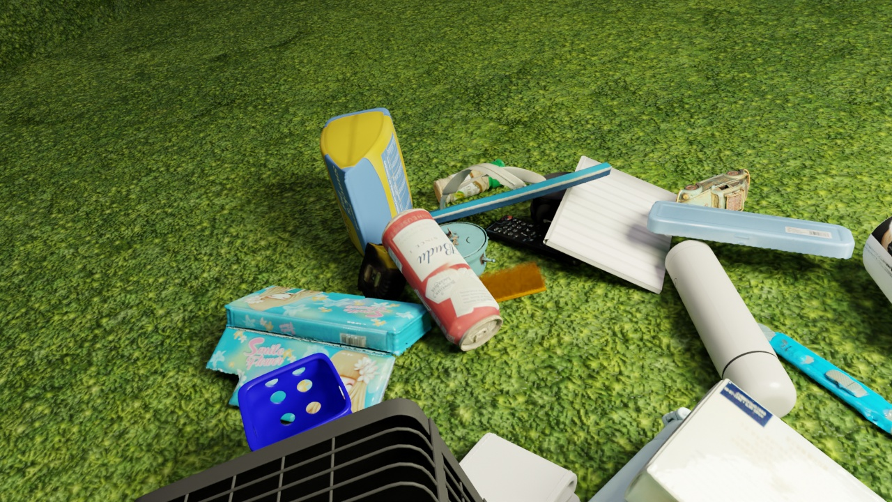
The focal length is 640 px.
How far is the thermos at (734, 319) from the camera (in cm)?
63.4
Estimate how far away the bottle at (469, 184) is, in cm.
96.7
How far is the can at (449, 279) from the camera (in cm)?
71.6
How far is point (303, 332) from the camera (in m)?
0.67
